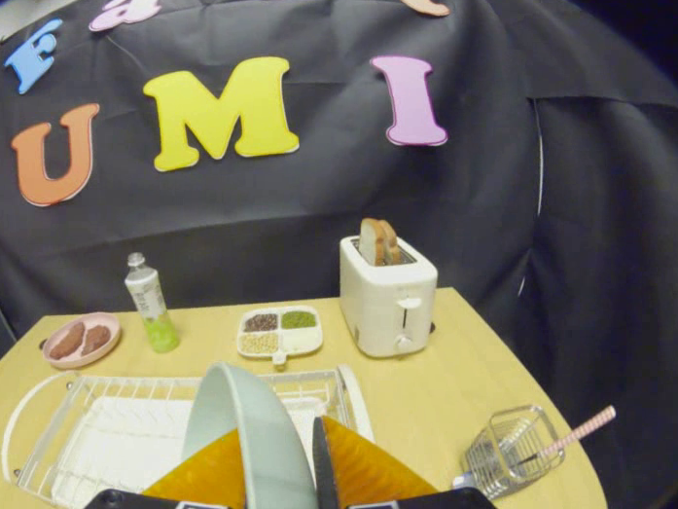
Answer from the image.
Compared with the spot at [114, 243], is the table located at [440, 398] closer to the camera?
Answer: yep
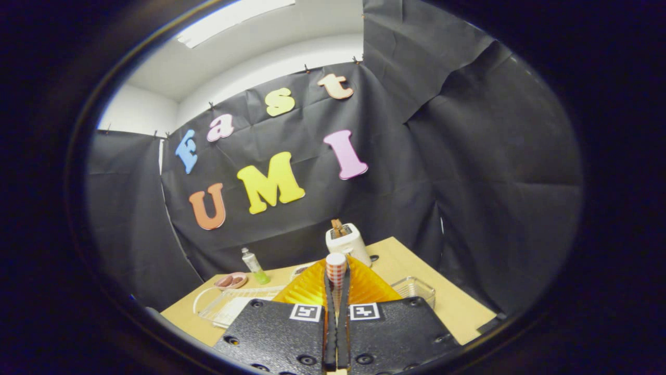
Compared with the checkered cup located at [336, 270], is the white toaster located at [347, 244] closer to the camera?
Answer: nope
